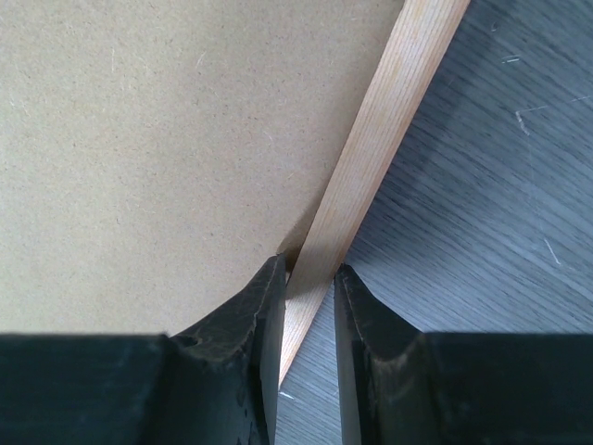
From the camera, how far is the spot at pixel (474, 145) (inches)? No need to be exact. Looks like 5 in.
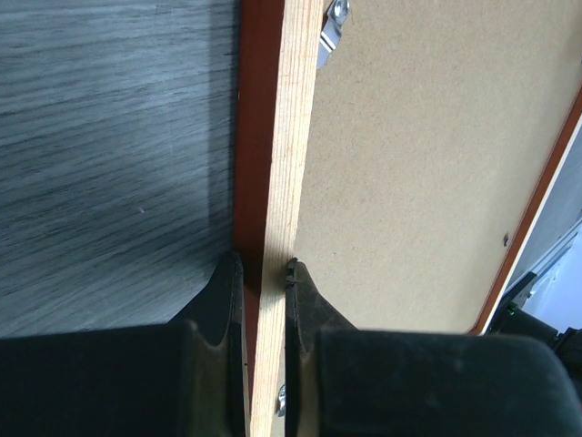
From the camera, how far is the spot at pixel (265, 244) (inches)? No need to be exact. Looks like 5 in.
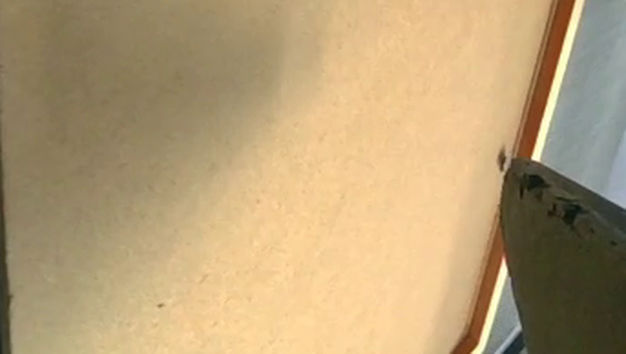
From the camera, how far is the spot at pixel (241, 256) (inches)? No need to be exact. Looks like 8 in.
